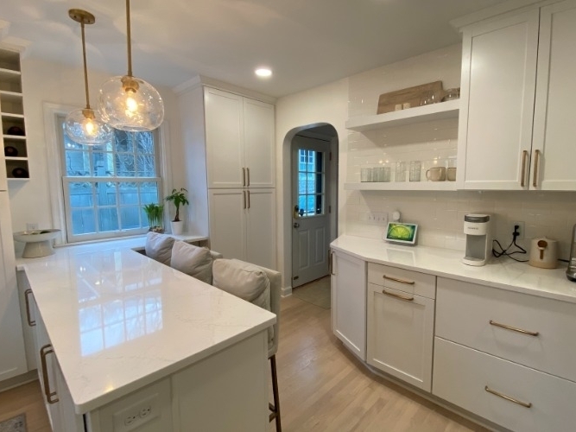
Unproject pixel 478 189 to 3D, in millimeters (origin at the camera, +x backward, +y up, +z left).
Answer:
(-1858, 173, -1256)

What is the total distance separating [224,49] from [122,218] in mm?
2070

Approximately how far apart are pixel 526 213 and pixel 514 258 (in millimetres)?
321

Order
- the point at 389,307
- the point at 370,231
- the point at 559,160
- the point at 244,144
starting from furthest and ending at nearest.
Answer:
the point at 244,144, the point at 370,231, the point at 389,307, the point at 559,160

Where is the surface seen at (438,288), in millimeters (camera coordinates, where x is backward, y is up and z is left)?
(-1781, -449, -942)

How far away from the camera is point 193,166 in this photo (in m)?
3.34

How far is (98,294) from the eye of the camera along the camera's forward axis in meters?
1.54

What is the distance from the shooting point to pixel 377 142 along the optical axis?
2.71 meters

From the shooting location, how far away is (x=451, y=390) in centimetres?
177

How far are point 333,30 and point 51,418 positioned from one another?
294cm

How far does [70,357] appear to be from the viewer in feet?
3.27

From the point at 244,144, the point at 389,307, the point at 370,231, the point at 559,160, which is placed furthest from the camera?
the point at 244,144

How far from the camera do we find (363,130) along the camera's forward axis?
273cm

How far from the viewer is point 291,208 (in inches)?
151

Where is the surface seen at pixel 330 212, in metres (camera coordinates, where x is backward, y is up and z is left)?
(-4.61, 0.05, -0.69)

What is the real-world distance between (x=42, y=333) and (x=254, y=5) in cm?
211

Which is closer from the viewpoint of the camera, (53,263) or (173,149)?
(53,263)

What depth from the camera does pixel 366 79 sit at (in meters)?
2.75

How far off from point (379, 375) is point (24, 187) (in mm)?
3320

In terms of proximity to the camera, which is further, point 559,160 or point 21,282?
point 21,282

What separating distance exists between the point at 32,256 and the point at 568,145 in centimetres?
369

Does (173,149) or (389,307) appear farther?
(173,149)

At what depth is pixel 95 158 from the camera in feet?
10.1
